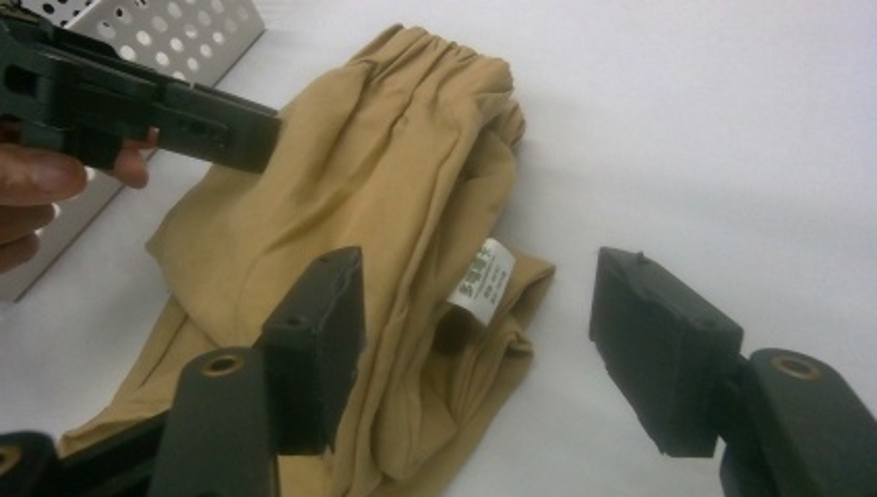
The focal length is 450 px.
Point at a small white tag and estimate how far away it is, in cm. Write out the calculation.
Pixel: (476, 295)
Edges: (467, 268), (504, 291)
Apparent span = sqrt((504 - 467)**2 + (291 - 268)**2) = 44 px
Physical span ~ 1.5 cm
Depth = focal length * physical span / apparent span = 450 * 1.5 / 44 = 15.3 cm
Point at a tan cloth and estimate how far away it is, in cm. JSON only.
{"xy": [387, 179], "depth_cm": 16.6}
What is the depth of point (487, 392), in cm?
15.6
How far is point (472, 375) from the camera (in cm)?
15.5
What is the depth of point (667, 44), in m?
0.226
